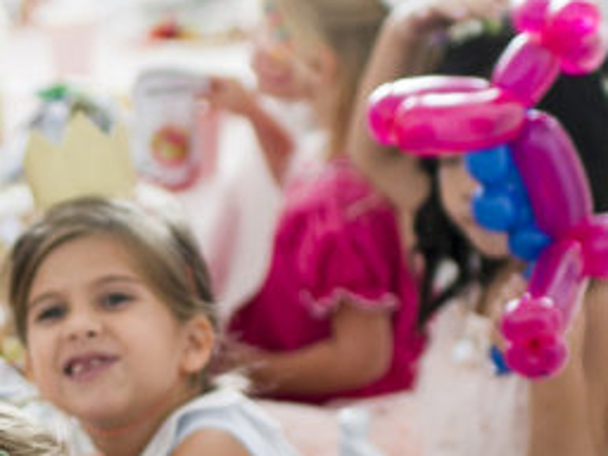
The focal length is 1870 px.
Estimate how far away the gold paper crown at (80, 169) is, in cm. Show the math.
Edge pixels: (23, 171), (135, 172)
True span ≈ 14.2 cm
Span in pixels = √((135 - 23)² + (172 - 171)²) = 112 px
Depth = focal length · true span / span in pixels = 1870 · 14.2 / 112 = 237.1 cm
